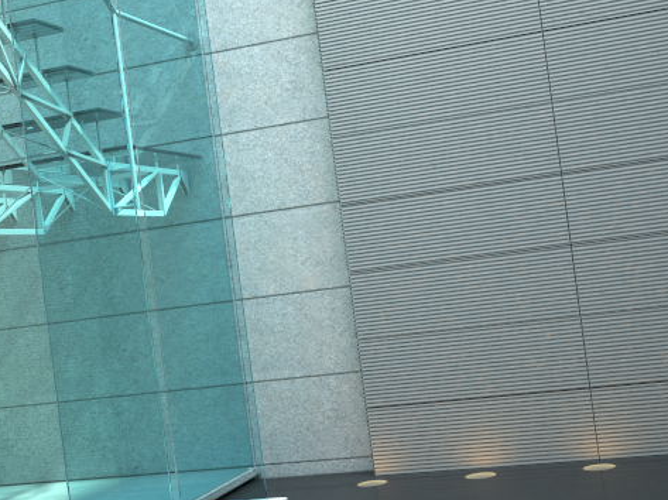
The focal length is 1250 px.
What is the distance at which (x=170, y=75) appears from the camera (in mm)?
5113

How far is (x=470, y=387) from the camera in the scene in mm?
5583

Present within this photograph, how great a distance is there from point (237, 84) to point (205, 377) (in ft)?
5.35

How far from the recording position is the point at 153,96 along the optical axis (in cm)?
513

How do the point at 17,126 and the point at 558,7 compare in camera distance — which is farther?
the point at 558,7

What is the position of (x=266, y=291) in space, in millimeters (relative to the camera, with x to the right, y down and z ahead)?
(-328, 201, 6019)

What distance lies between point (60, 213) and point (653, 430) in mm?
2716

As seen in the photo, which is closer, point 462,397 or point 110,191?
point 110,191

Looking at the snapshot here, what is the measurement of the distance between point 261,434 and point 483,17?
2212mm

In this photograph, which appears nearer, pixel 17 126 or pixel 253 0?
pixel 17 126

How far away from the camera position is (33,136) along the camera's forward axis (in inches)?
167

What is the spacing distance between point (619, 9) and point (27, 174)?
8.71ft

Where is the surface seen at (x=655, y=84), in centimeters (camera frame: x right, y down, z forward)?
(135, -70, 536)

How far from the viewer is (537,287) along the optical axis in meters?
5.50

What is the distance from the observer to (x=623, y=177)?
17.7ft

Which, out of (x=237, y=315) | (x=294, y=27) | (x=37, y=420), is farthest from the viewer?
(x=294, y=27)

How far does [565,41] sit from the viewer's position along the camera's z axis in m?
5.47

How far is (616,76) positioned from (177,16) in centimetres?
188

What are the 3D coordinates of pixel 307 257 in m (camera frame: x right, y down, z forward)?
(-0.13, 0.04, 5.96)

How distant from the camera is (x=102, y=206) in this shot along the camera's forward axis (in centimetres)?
418

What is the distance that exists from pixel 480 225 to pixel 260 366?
4.23 ft

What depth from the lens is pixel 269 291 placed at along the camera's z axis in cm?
602

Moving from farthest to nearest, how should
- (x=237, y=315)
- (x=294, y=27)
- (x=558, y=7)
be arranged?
1. (x=294, y=27)
2. (x=558, y=7)
3. (x=237, y=315)
